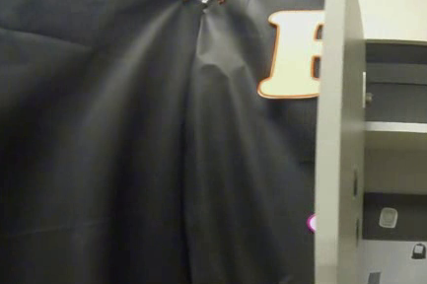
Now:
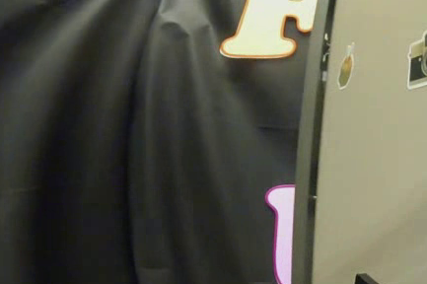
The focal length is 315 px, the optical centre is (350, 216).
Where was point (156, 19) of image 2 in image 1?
[195, 61]
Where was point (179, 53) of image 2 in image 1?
[221, 94]
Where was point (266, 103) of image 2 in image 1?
[304, 139]
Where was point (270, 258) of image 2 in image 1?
[311, 276]
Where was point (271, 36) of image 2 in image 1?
[302, 77]
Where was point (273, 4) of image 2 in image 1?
[300, 45]
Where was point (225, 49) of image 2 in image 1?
[262, 90]
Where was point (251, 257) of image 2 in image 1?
[297, 275]
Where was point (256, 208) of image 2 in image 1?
[300, 232]
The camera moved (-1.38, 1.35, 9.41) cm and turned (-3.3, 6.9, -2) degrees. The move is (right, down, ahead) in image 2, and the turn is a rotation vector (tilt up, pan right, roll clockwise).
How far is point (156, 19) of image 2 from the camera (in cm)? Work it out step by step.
Same point in image 1: (195, 61)
Lens distortion: too large to triangulate
Depth by eye ≈ 50.0 cm
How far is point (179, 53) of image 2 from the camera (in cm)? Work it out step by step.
Same point in image 1: (221, 94)
Lens distortion: too large to triangulate
Depth by eye ≈ 55.4 cm
